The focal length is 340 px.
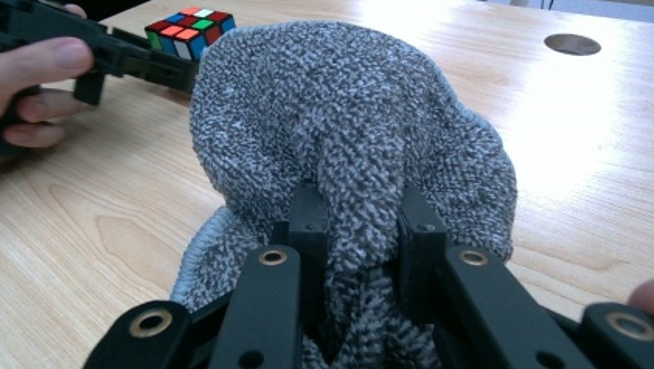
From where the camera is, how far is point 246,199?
0.094 metres

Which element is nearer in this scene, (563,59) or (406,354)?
(406,354)

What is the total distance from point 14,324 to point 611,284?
0.305 m

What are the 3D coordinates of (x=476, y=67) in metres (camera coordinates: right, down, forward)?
(0.141, -0.111, 0.319)

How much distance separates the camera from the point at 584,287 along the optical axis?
0.169 m

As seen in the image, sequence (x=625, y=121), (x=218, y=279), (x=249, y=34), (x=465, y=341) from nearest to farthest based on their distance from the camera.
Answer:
(x=465, y=341) → (x=218, y=279) → (x=249, y=34) → (x=625, y=121)

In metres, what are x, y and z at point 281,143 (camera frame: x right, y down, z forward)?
(-0.013, -0.012, 0.095)

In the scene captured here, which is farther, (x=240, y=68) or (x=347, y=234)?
(x=240, y=68)

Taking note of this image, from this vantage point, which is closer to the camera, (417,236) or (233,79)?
(417,236)

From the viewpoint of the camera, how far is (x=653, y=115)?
255 millimetres

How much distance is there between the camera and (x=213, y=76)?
10.8 cm

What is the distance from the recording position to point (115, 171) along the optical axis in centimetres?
24.9

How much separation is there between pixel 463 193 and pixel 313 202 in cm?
4.5

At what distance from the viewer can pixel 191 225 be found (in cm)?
21.0

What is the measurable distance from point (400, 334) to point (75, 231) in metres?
0.223

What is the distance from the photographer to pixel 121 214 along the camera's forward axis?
0.721 ft

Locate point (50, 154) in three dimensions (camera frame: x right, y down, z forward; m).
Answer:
(-0.222, -0.024, 0.268)

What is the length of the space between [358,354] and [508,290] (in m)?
0.035

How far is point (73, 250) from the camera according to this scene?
203 millimetres

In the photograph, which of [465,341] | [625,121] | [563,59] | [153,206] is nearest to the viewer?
[465,341]

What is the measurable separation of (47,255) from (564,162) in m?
0.336

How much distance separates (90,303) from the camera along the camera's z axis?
0.587ft

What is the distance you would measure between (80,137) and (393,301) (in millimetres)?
310
